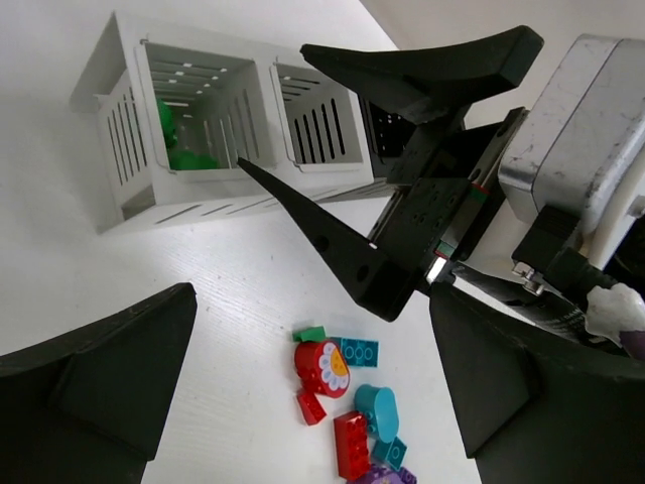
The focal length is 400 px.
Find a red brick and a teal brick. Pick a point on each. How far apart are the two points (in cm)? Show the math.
Red brick: pixel (351, 445), depth ≈ 43.0 cm
Teal brick: pixel (359, 351), depth ≈ 45.7 cm
Difference across the image ≈ 9.7 cm
Depth difference = 45.7 - 43.0 = 2.7 cm
Straight-line distance = √(difference across the image² + depth difference²) = √(9.7² + 2.7²) = 10.1 cm
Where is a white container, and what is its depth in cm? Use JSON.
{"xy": [218, 111], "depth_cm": 30.9}
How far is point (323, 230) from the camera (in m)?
0.18
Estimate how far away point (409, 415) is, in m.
0.53
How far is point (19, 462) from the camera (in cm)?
6.9
